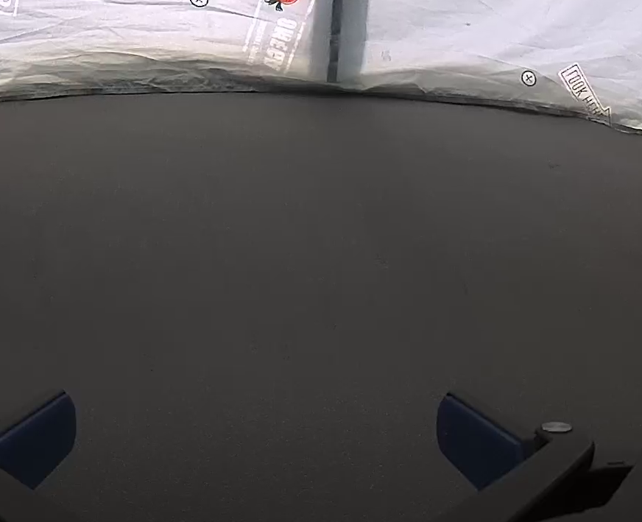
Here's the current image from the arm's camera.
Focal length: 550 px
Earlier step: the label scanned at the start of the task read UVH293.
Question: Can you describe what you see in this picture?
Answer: A plain dark grey surface fills most of the view, with whitish printed plastic-like material along the top edge and two dark blue gripper fingertips near the bottom.

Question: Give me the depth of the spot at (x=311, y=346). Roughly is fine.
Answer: 47 cm

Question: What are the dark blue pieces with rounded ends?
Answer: They are the fingertips of my gripper.

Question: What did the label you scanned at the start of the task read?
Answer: The label read UVH293.

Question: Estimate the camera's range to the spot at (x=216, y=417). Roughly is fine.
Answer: 41 cm

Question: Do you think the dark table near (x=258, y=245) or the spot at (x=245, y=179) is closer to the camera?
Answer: The dark table near (x=258, y=245)

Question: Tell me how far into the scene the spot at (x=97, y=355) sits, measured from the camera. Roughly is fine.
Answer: 44 cm

